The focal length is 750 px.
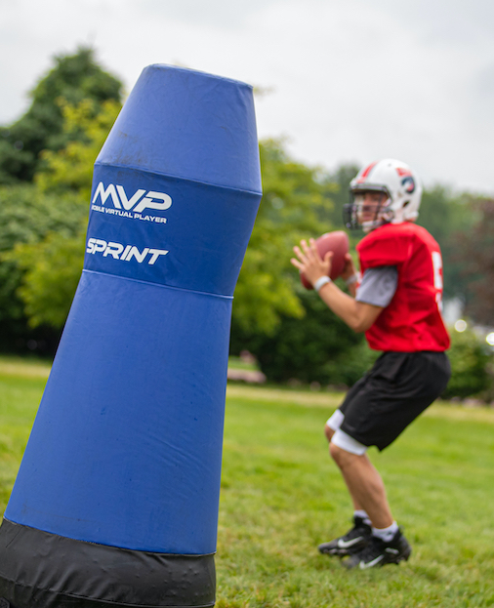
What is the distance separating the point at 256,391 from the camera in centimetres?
1626

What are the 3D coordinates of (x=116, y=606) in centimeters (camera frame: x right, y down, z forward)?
(-42, 97, 238)

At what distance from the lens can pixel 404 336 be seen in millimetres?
4051

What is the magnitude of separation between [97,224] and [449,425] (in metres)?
11.7

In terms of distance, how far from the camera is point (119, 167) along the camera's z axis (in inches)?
104

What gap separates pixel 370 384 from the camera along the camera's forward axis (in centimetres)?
410

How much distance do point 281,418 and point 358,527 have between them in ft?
23.5

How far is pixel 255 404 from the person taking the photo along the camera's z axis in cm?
1330

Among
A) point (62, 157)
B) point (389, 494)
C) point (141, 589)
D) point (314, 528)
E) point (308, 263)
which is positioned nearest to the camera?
point (141, 589)

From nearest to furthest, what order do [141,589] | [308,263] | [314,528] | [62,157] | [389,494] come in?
[141,589]
[308,263]
[314,528]
[389,494]
[62,157]

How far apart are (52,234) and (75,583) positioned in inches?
512

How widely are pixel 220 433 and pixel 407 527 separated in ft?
9.65

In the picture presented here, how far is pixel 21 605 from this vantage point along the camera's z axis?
241 centimetres

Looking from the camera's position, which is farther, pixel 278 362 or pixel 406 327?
pixel 278 362

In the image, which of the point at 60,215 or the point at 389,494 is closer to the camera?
the point at 389,494

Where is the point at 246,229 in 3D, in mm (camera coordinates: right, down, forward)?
(-2, -277, 2807)

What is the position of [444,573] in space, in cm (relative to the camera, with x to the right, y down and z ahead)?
(110, 149, 415)

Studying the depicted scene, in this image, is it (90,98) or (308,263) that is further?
(90,98)

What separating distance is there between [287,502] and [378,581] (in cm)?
173

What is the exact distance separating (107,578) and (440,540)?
3188 millimetres

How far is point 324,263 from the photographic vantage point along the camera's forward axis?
158 inches

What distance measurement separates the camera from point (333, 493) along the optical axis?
6124mm

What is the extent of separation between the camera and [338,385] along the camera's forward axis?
20.7 meters
